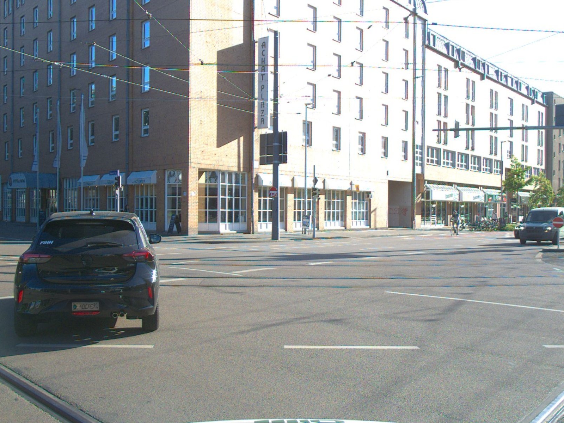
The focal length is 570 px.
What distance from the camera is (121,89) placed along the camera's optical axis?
3926 cm

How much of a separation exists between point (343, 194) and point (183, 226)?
16.8 m

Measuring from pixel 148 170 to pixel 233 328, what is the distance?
30888 millimetres

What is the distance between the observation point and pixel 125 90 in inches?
1530

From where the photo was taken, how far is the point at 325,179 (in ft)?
145

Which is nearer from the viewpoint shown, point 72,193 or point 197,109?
point 197,109

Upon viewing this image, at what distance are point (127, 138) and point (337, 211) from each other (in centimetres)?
1800

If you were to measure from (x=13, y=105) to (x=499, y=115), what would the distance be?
57.8 metres

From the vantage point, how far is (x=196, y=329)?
7430 mm

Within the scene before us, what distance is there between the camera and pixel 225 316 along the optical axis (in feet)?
27.0

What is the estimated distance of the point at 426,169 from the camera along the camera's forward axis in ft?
190

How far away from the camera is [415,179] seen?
57.5m

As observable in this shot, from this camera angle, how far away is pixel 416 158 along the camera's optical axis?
55.8 meters

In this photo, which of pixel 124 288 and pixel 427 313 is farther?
pixel 427 313

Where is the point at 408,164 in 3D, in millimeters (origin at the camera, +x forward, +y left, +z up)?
(54881, -12131, 4350)

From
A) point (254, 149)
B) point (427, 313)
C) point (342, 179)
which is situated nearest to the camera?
point (427, 313)

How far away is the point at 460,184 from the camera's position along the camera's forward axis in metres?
65.3

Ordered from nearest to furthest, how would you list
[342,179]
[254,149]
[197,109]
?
[197,109], [254,149], [342,179]

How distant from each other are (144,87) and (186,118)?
5.95 m

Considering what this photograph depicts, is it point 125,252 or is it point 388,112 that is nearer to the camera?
point 125,252

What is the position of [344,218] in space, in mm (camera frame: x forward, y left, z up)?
(46674, -5153, -561)

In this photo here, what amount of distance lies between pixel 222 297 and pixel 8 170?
5375 cm

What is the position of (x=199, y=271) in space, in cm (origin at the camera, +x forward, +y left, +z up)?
(1392, 202, -141)
